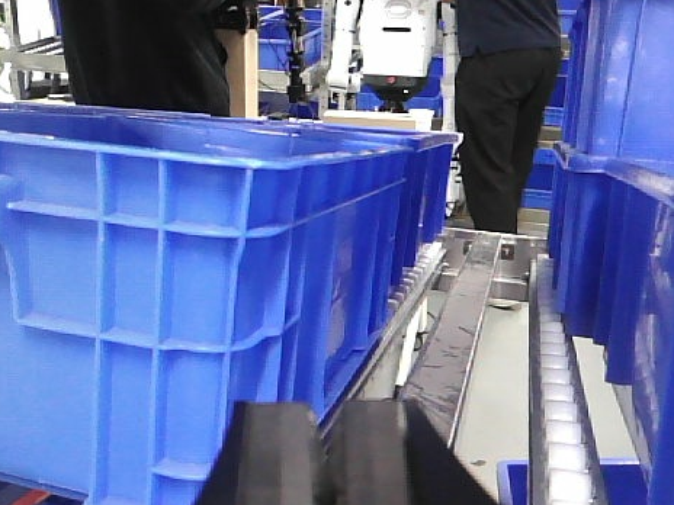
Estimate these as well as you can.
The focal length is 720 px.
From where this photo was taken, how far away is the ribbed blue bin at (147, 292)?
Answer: 11.2 inches.
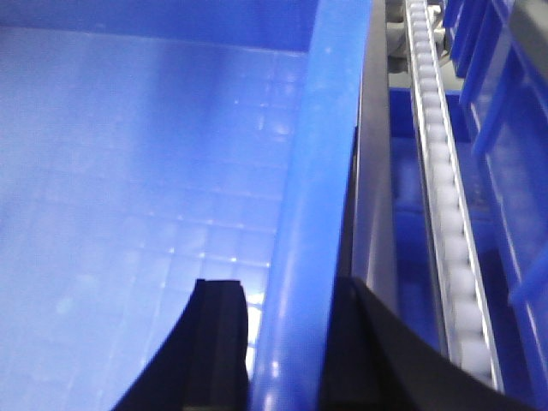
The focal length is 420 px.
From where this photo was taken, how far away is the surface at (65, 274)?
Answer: 10.2 inches.
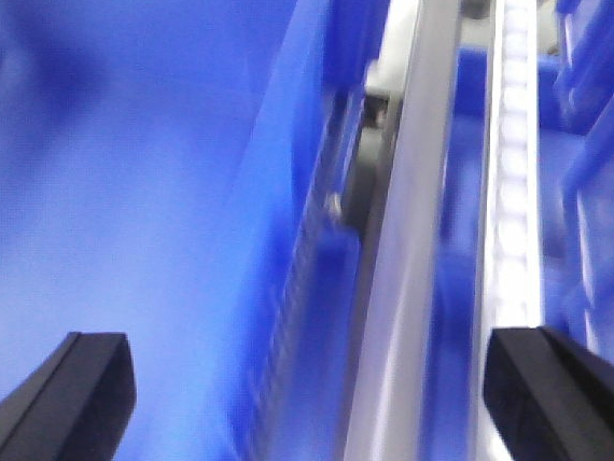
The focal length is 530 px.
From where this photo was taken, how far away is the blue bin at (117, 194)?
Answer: 15.9 inches.
